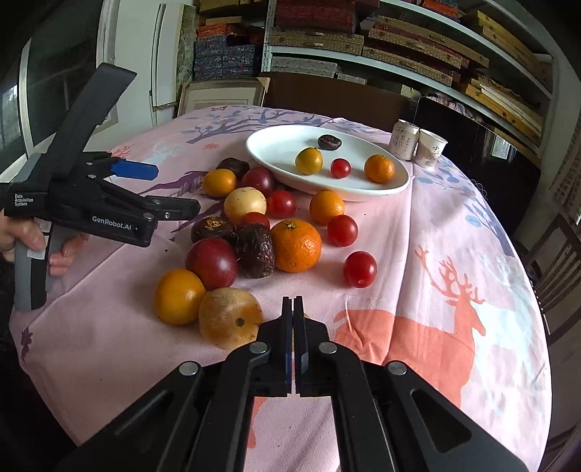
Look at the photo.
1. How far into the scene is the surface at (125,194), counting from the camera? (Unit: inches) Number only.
4.6
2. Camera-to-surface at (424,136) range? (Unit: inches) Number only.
15.5
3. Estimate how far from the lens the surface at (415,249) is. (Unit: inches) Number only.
8.6
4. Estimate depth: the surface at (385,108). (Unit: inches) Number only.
38.6
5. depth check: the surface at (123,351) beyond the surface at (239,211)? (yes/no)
No.
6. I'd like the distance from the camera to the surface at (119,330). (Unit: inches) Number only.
4.8
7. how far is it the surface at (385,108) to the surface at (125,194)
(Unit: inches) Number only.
50.9
